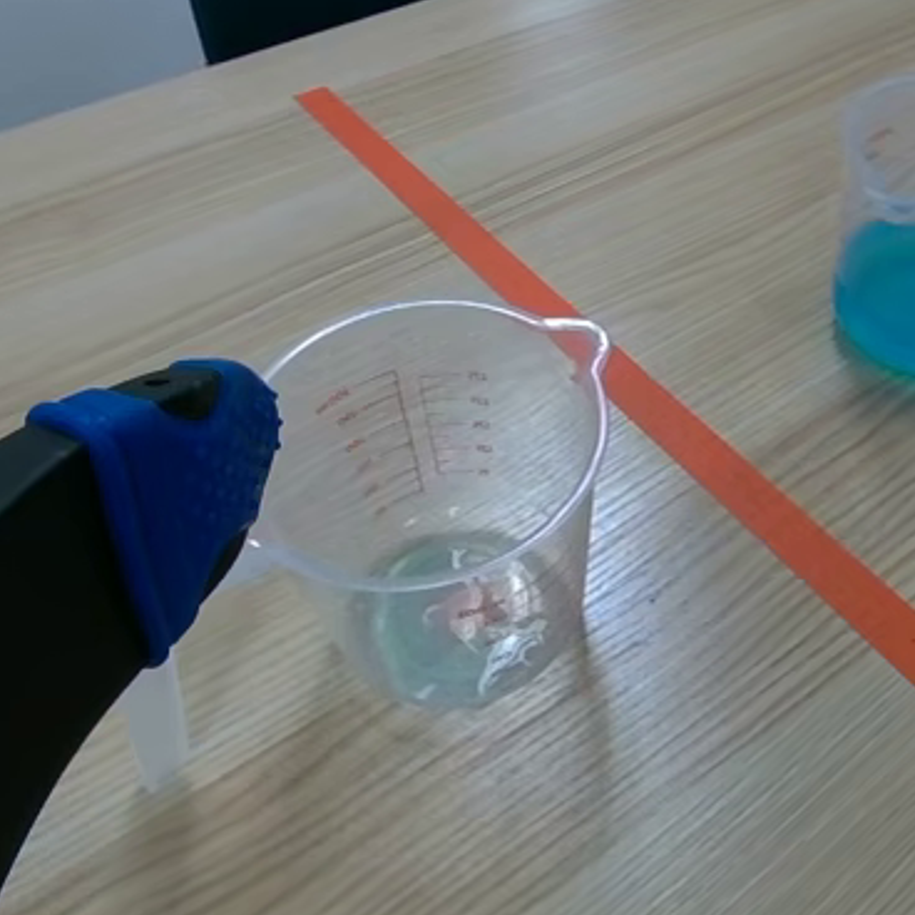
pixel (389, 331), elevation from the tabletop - 0.082 metres
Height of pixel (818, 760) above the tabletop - 0.000 metres
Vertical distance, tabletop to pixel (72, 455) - 0.206 metres
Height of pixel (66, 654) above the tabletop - 0.193 metres
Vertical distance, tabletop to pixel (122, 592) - 0.191 metres
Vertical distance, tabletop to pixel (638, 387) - 0.000 metres
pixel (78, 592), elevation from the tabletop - 0.196 metres
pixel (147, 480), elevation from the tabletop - 0.198 metres
